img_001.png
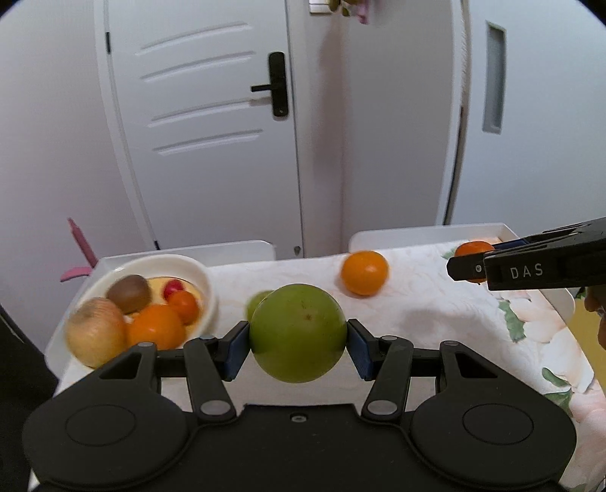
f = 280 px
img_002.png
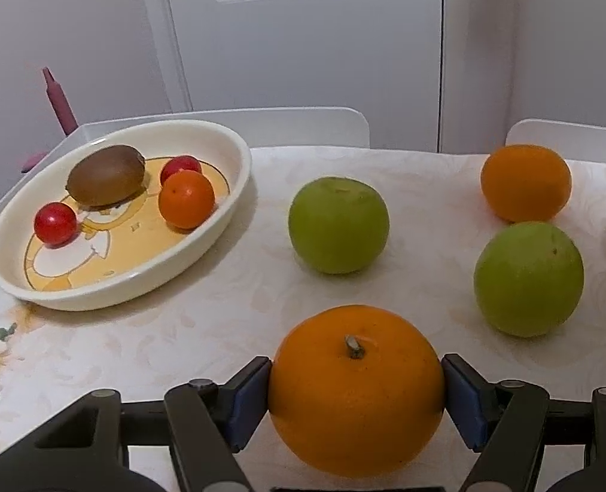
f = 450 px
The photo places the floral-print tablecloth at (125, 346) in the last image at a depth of 22.3 centimeters.
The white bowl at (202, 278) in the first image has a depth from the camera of 33.2 centimeters.
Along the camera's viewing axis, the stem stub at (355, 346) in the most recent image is 12.3 centimeters out.
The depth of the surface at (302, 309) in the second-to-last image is 12.5 centimeters.
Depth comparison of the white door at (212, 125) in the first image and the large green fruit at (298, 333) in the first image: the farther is the white door.
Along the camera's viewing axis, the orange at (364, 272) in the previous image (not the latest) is 31.0 centimeters out.
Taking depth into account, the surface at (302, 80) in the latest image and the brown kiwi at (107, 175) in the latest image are 100.4 centimeters apart.
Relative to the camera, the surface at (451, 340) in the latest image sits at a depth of 20.1 centimeters.
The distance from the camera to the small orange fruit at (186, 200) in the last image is 26.6 centimeters.
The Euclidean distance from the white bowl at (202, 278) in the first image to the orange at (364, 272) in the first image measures 19.3 centimeters.
